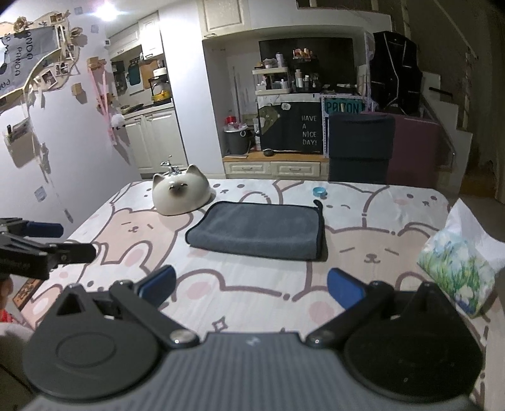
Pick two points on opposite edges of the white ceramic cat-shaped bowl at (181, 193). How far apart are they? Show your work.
Real size ~ 11.4 cm
Edge pixels: (176, 174), (186, 212)
Apparent size = sqrt((186 - 176)**2 + (212 - 174)**2) = 39 px
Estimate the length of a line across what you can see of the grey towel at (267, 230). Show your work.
Real size ~ 31.0 cm
Edge pixels: (186, 232), (323, 230)
Apparent size = sqrt((323 - 186)**2 + (232 - 230)**2) = 137 px
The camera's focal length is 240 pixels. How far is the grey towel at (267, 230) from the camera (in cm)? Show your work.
Distance = focal length * real size / apparent size = 240 * 31.0 / 137 = 54.3 cm
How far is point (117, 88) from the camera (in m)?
2.672
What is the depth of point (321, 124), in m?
2.007
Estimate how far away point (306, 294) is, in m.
0.393
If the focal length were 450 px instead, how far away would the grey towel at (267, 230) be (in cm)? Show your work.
Distance = focal length * real size / apparent size = 450 * 31.0 / 137 = 101.8 cm
